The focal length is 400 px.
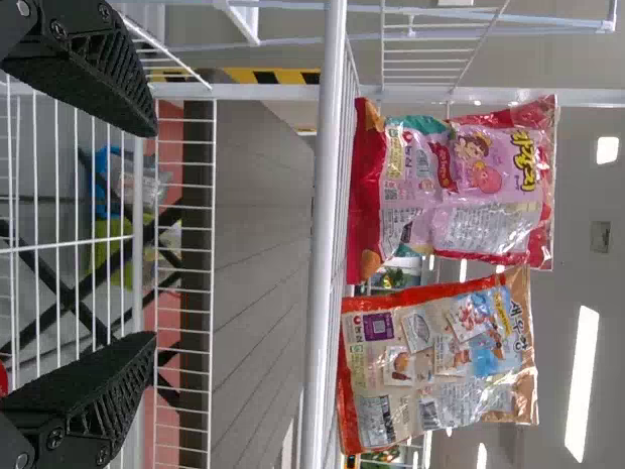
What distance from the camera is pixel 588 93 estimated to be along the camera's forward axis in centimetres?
40.9

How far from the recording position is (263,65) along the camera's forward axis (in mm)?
1513

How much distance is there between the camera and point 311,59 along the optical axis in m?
1.463

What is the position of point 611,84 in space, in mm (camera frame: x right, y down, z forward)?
(992, -499, 1296)

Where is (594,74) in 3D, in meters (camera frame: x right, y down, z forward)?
(0.939, -0.535, 1.301)

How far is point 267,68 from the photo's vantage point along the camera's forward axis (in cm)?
150.8

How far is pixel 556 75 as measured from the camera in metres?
1.322

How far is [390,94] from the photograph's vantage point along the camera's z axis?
1.436ft

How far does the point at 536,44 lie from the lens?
131.8cm

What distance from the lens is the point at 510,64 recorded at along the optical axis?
1340 millimetres

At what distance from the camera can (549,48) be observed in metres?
1.314
